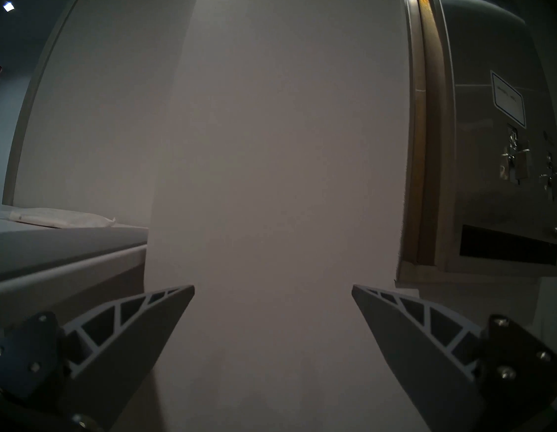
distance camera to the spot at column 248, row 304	24.9 centimetres
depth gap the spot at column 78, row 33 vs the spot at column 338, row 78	17.2 centimetres
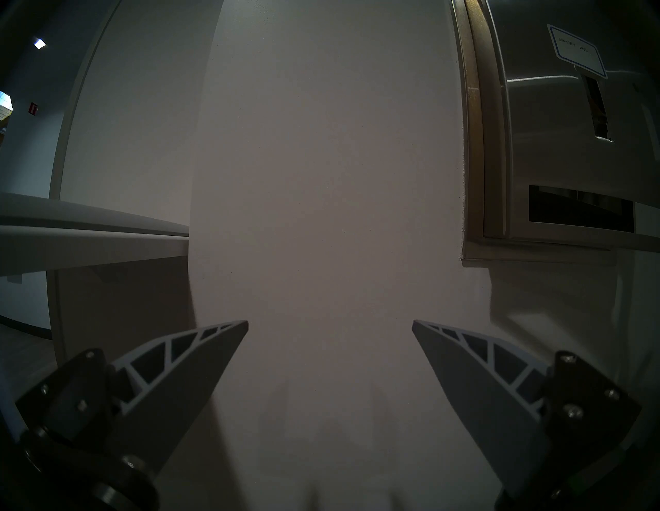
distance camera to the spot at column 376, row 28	24.6 centimetres
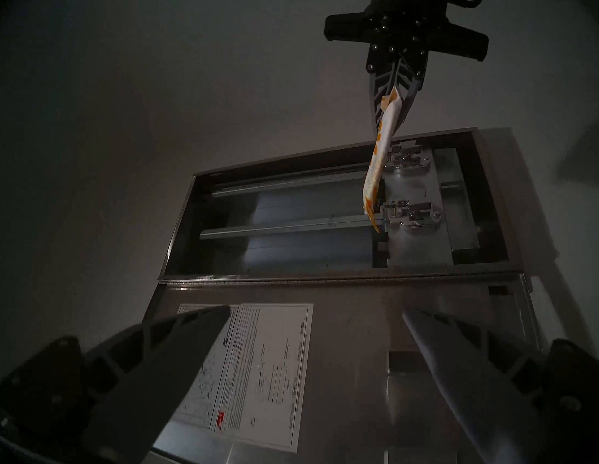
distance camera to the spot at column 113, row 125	88.9 centimetres
